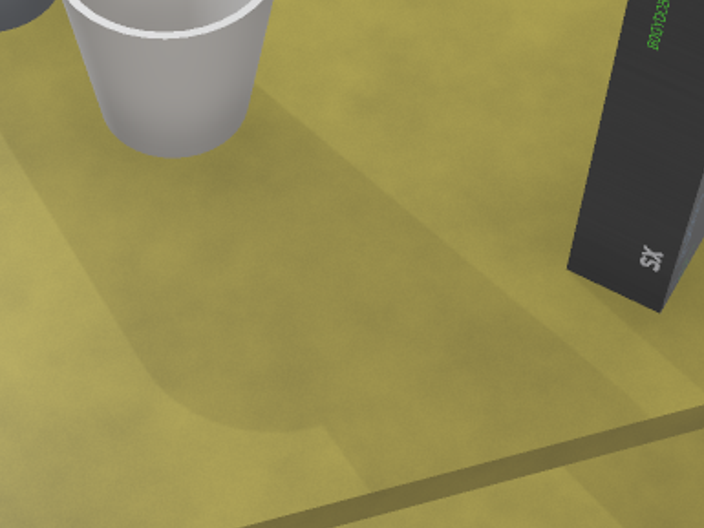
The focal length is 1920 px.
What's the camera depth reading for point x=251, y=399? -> 0.644m
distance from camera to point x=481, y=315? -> 0.667m
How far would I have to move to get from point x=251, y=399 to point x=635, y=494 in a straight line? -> 0.263m
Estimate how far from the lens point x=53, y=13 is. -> 0.739m
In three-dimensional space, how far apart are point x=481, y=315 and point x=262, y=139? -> 0.109m
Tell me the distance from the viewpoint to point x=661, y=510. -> 0.844m
